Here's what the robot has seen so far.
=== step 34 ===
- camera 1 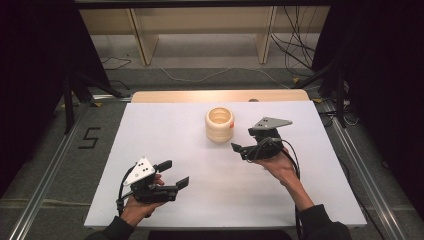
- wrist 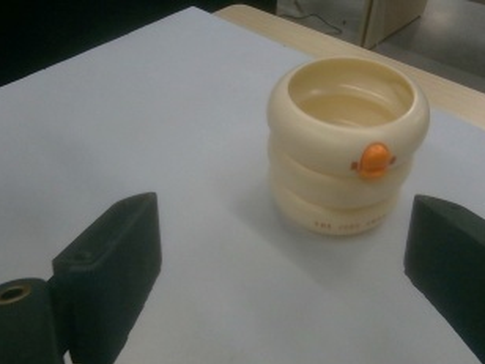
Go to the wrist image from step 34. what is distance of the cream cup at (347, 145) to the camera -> 0.194 m
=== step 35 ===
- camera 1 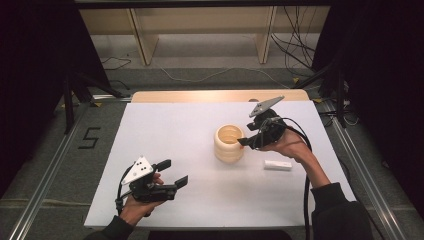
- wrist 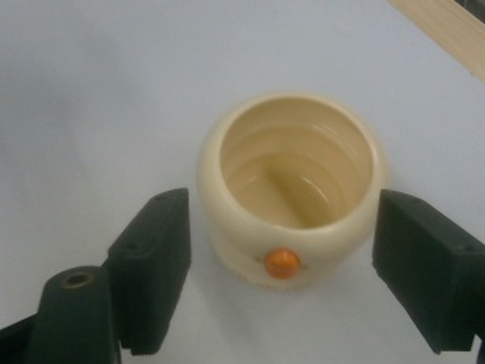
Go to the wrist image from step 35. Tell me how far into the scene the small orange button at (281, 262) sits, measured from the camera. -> 0.161 m
